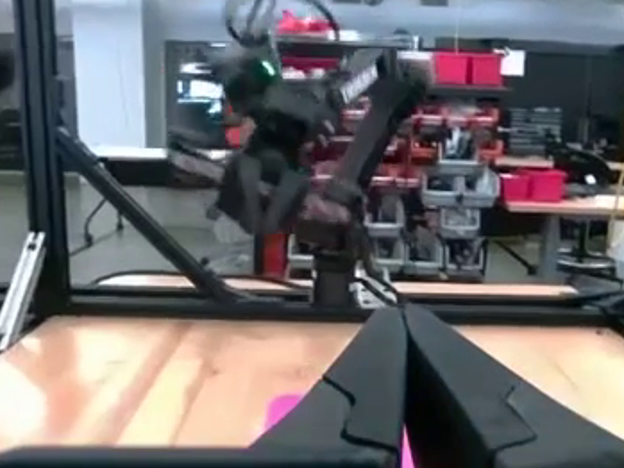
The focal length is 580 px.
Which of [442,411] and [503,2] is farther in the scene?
[503,2]

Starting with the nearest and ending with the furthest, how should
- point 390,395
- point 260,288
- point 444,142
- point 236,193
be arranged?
point 390,395 → point 236,193 → point 260,288 → point 444,142

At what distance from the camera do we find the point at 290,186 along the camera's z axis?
20.91 inches

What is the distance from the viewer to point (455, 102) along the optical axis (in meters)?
2.232

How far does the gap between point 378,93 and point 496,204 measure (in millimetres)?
1599

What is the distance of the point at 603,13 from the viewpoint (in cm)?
449.1

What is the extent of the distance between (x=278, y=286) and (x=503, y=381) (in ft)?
2.573

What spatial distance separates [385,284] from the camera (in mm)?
770

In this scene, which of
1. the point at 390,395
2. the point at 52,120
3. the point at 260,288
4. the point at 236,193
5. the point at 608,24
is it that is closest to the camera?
the point at 390,395

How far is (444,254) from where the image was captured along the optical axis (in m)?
2.329

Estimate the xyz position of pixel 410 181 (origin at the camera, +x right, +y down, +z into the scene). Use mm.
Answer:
(391, -208, 2271)

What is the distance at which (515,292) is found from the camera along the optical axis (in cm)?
81.9

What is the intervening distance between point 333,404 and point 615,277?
375.2 centimetres

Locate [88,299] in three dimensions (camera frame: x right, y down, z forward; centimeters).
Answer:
(-28.9, 8.5, 76.6)

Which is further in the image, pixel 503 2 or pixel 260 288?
pixel 503 2

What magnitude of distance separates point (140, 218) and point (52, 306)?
157 mm

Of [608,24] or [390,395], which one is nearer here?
[390,395]

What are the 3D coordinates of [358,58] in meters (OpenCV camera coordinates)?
(0.062, -0.232, 0.758)

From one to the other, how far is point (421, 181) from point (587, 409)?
1801 mm

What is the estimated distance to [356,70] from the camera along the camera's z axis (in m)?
0.741

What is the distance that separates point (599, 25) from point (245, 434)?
5.016m

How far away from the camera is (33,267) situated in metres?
0.703

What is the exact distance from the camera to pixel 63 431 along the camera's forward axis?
0.485 meters
